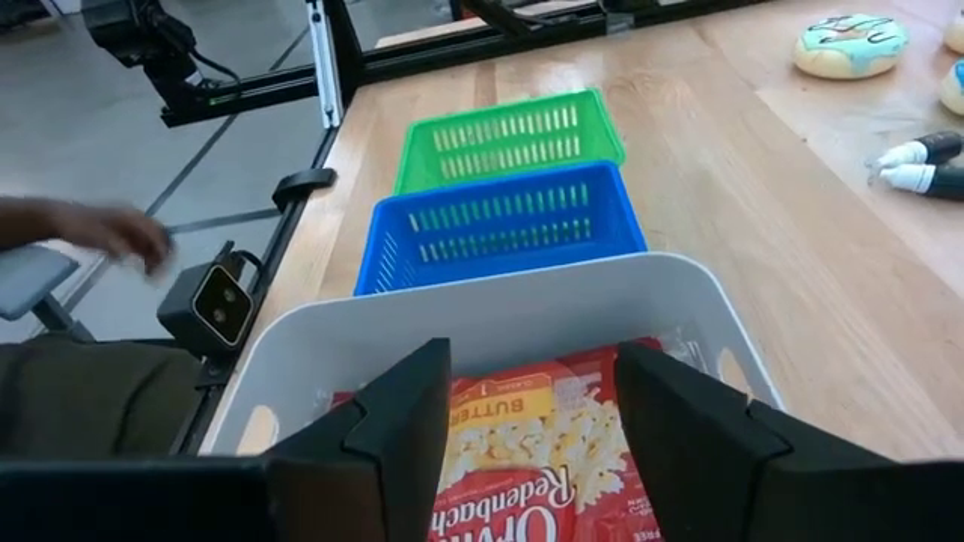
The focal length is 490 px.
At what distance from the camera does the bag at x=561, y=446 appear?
~19.2 centimeters
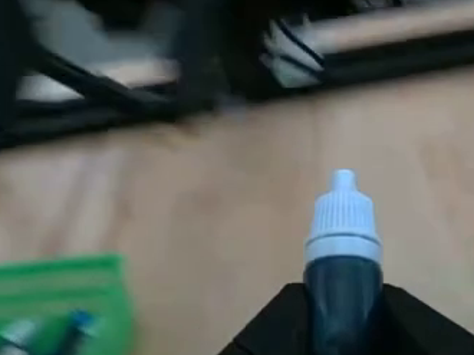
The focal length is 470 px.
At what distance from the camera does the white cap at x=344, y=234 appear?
~10.2 centimeters
